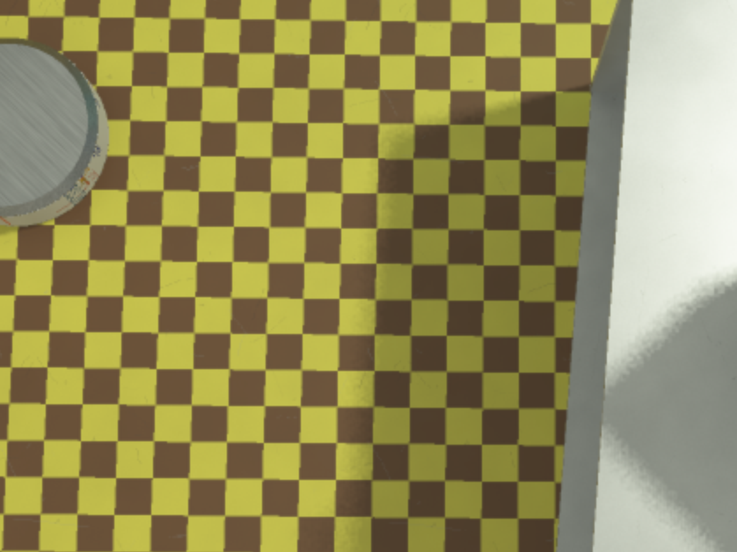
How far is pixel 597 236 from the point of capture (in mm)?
843

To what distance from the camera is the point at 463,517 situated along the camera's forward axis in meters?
0.832

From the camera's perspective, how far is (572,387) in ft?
2.734

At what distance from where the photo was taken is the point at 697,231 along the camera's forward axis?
24.90 inches

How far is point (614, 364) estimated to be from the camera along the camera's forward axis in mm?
627

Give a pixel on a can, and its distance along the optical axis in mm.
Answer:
(11, 132), 832 mm

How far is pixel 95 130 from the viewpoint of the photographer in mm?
833

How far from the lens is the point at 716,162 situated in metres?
0.636

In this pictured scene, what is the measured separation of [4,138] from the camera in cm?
83.1
